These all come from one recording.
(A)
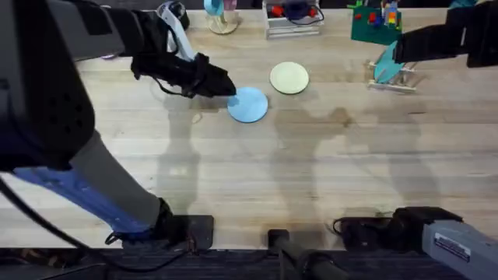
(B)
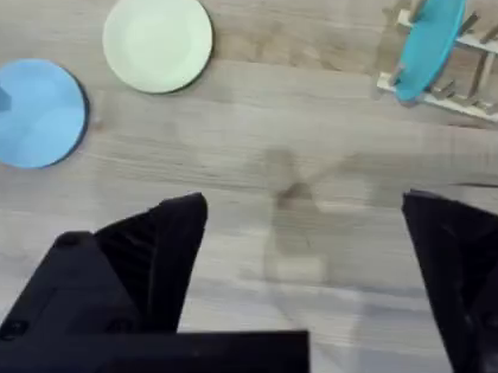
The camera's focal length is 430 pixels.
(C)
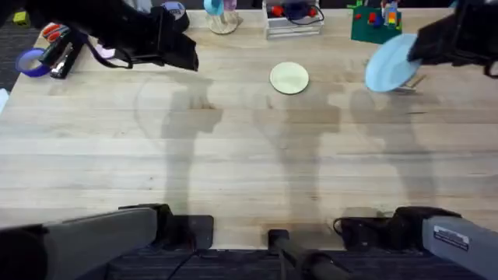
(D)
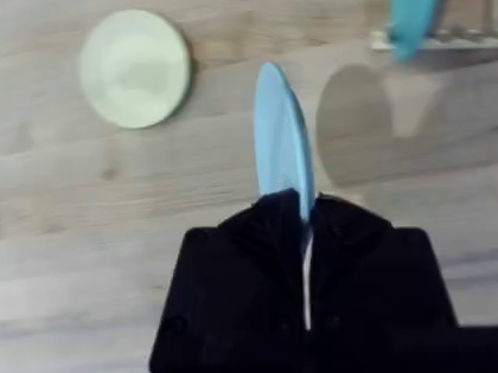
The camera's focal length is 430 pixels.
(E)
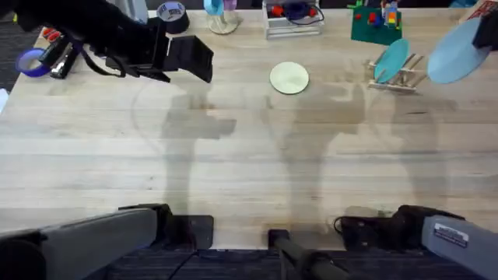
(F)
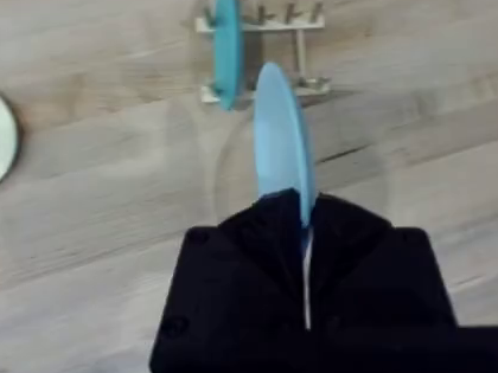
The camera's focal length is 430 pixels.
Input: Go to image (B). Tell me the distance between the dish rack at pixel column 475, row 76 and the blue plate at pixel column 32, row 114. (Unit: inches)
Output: The distance is about 18.3 in.
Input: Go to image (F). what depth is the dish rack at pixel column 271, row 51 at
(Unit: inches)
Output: The camera is 17.4 in from the dish rack at pixel column 271, row 51.
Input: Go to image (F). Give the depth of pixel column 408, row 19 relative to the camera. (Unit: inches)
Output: Approximately 17.3 in.
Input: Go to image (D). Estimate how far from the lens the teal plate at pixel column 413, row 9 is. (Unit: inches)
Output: Somewhere near 12.0 in.
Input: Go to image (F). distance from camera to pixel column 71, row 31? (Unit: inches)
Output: Somewhere near 17.3 in.
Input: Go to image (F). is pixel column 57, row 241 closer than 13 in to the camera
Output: no
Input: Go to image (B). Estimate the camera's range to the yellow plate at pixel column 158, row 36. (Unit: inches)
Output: I'd estimate 18.3 in.
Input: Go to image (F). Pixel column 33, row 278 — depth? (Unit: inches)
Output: Its depth is about 17.7 in.
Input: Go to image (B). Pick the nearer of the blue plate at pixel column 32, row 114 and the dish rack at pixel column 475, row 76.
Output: The nearer one is the dish rack.
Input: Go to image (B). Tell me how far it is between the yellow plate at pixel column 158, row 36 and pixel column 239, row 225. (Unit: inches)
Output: Looks like 8.5 in.
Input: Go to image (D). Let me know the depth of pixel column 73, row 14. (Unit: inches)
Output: Depth: 18.1 in.
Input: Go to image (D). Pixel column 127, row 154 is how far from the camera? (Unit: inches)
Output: Maybe 18.3 in.
